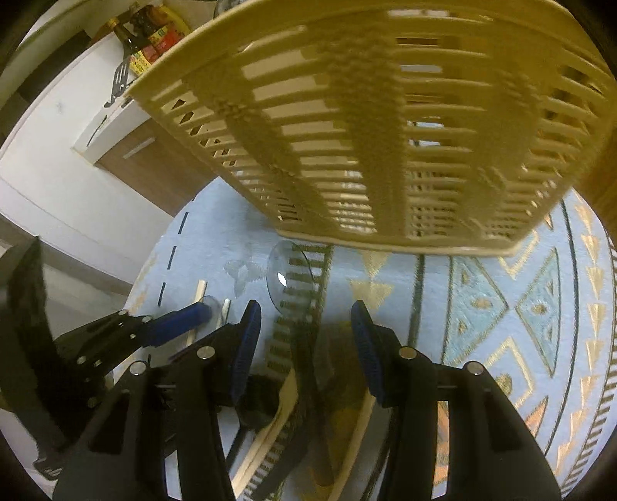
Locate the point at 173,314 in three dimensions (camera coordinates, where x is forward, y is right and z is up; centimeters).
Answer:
(14.9, -9.7, -4.6)

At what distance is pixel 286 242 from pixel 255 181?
69 mm

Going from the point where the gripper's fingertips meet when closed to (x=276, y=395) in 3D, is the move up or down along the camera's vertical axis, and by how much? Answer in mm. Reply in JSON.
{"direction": "down", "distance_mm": 61}

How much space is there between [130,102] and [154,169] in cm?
21.9

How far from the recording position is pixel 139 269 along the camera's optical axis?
0.598 metres

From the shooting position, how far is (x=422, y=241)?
12.5cm

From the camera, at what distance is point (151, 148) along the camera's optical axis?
1.252 ft

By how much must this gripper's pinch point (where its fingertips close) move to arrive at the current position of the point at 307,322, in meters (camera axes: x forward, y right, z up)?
(0.020, -0.001, -0.010)

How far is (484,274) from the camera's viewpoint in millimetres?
116

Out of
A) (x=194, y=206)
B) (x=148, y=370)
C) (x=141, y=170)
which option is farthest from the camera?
(x=141, y=170)

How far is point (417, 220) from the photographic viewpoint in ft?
0.351

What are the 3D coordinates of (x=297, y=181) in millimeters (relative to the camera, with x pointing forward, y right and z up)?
(104, -4, 31)

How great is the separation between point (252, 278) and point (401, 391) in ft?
0.453

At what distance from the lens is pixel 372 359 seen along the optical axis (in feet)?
0.262

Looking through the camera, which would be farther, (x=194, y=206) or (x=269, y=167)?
(x=194, y=206)

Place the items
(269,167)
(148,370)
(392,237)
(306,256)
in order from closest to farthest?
(148,370) → (269,167) → (392,237) → (306,256)

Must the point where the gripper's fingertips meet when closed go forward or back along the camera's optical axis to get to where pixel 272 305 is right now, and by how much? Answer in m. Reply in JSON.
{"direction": "forward", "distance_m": 0.034}

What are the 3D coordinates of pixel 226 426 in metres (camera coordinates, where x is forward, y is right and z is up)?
(0.139, -0.063, -0.136)

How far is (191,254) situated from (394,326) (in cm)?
19.1

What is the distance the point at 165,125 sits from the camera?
7.9cm

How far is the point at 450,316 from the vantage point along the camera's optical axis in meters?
0.117

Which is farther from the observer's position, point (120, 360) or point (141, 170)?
point (141, 170)

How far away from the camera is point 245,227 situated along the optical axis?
0.199 metres

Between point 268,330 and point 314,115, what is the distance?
138 millimetres

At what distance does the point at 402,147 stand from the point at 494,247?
10.1 centimetres

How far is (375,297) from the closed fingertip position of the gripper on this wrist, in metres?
0.043

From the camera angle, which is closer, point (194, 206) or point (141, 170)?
point (194, 206)
